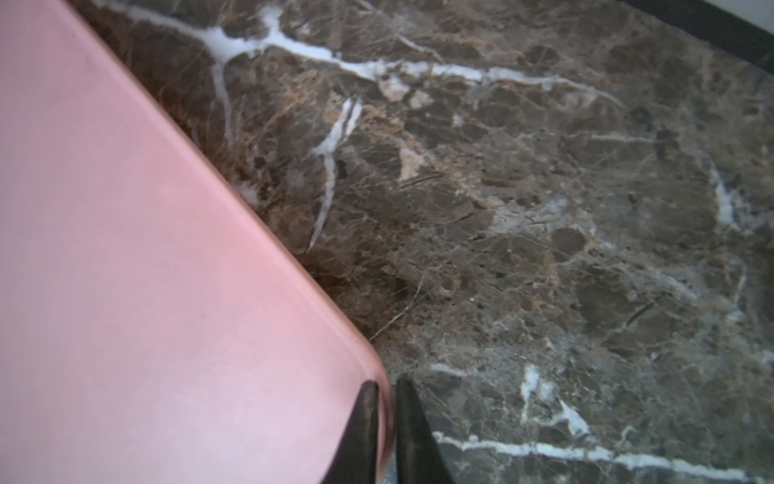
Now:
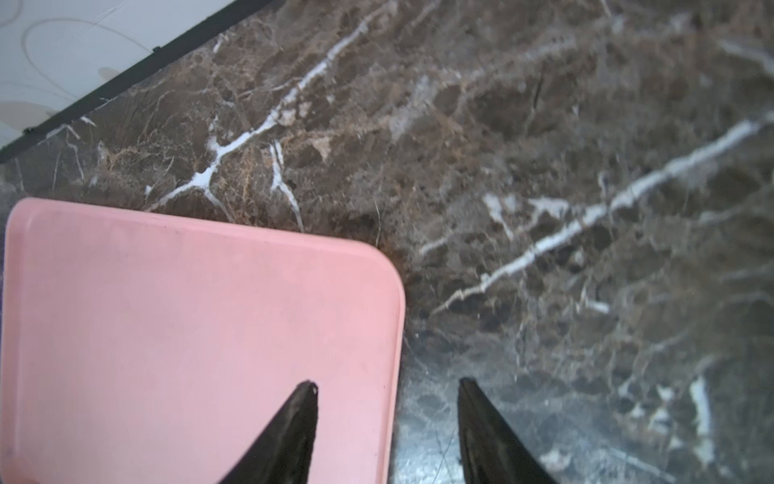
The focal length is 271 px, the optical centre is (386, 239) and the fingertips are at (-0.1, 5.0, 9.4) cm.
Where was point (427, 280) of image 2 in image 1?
[418, 399]
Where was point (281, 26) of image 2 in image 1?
out of view
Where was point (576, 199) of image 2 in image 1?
[597, 431]
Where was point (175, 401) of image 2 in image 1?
out of view
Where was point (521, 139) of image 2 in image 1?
[596, 342]
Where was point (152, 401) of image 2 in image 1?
out of view
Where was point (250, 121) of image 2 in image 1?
[343, 44]
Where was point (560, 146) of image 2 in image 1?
[620, 376]
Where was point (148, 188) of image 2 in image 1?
out of view
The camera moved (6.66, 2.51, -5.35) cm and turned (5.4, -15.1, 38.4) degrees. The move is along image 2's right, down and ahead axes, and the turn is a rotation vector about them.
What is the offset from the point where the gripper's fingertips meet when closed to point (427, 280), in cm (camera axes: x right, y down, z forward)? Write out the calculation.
Match in image 1: (418, 399)
Lens distortion: small
Without the rotation = (418, 399) rotated by (-5.4, 15.1, -38.4) degrees = (617, 365)
Shift in x = 617 - 427 = 190 px
Pixels from centre = 617 - 386 = 231 px
Depth = (focal length × move right - pixels from centre × move ahead) / shift = (271 × 6.66 - 231 × (-5.35)) / 190 = (1804.86 - (-1235.85)) / 190 = 3040.71 / 190 = 16.0 cm
Right of the camera = (x - centre x) × depth / focal length = (427 - 386) × 16.0 / 271 = 2.4 cm
Down from the camera = (y - centre y) × depth / focal length = (280 - 239) × 16.0 / 271 = 2.4 cm
From the fingertips = (right, down, depth) - fingertips = (2.4, 2.4, 16.0) - (-0.1, 5.0, 9.4) = (2.5, -2.6, 6.6) cm
Between the fingers? no
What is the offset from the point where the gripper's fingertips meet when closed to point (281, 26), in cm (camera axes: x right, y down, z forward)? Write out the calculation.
Match in image 1: out of view, so can't triangulate
Depth ≈ 19.0 cm
Right of the camera ≈ -7.4 cm
Down from the camera ≈ -14.0 cm
From the fingertips = (right, down, depth) - fingertips = (-7.4, -14.0, 19.0) - (-0.1, 5.0, 9.4) = (-7.3, -19.0, 9.6) cm
Between the fingers? no
